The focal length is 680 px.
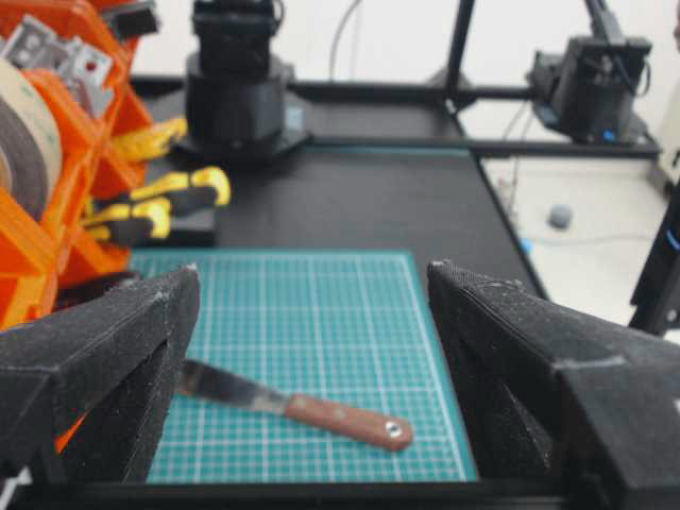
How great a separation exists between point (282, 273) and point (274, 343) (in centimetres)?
9.5

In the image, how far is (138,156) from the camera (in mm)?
523

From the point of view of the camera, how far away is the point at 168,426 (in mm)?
515

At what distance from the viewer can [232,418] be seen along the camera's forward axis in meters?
0.526

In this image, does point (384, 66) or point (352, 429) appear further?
point (384, 66)

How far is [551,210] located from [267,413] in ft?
6.035

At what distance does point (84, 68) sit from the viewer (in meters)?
0.407

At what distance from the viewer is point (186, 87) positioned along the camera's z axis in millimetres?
848

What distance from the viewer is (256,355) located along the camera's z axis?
0.580 meters

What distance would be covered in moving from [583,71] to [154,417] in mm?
910

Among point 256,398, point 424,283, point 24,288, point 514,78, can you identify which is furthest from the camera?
point 514,78

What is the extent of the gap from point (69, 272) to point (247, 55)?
493 mm

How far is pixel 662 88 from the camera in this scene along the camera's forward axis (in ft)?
7.759

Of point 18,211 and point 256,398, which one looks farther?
point 256,398

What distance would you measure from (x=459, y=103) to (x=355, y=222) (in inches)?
15.35

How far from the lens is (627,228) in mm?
2210

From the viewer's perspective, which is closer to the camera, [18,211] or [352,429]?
[18,211]

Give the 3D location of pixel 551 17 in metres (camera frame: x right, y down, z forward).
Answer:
(0.719, -0.747, 2.158)

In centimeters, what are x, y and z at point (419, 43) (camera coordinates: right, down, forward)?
(30.5, -69.3, 225.4)

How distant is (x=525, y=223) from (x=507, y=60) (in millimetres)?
544

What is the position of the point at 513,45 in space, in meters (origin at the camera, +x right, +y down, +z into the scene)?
(0.605, -0.669, 2.195)

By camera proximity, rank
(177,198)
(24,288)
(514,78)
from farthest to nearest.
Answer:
(514,78)
(177,198)
(24,288)

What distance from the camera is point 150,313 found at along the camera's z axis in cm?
12.2
